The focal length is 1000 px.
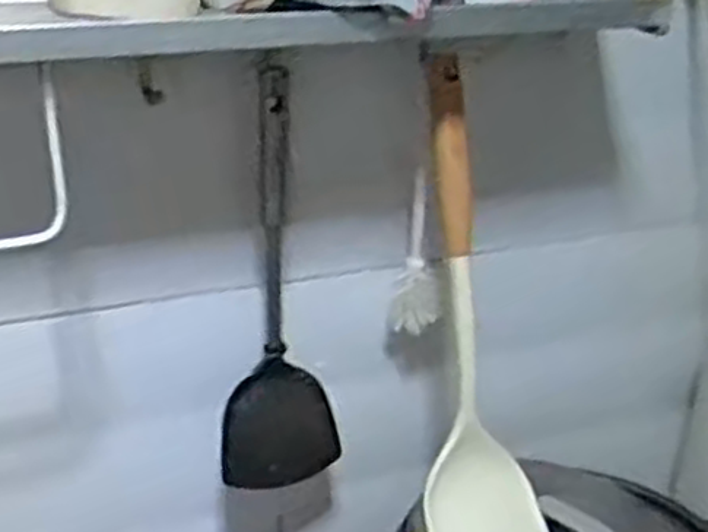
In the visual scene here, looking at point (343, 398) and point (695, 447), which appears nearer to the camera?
point (343, 398)

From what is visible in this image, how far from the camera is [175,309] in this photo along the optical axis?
742 mm

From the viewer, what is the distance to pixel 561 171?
1.03m

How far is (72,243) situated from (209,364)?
0.15m

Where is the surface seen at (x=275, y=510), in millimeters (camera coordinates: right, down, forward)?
(-69, 213, 870)

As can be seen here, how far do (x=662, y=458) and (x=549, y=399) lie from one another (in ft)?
0.49

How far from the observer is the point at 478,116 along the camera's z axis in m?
1.08

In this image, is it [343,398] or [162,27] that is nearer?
[162,27]

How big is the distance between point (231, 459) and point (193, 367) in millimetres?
79

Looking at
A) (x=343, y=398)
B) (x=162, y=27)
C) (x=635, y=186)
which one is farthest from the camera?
(x=635, y=186)

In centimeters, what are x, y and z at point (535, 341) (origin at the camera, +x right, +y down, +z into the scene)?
(21.2, 8.8, 117.5)

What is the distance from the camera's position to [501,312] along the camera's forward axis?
3.916ft

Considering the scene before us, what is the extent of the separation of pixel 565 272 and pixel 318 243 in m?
0.39

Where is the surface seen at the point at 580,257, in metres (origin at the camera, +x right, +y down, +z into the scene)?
(0.243, -0.009, 1.076)

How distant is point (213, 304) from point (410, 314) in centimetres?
15.8

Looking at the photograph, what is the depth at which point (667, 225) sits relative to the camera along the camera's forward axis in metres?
0.96

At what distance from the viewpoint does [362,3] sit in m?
0.56

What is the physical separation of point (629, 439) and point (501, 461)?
43.9 cm

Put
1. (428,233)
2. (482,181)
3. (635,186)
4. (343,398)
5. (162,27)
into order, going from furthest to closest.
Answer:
(482,181) → (635,186) → (343,398) → (428,233) → (162,27)

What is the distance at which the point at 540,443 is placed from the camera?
47.89 inches

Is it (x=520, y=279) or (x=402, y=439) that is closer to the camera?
(x=402, y=439)

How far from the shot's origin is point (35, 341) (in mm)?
708

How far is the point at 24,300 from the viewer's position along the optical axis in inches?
27.28
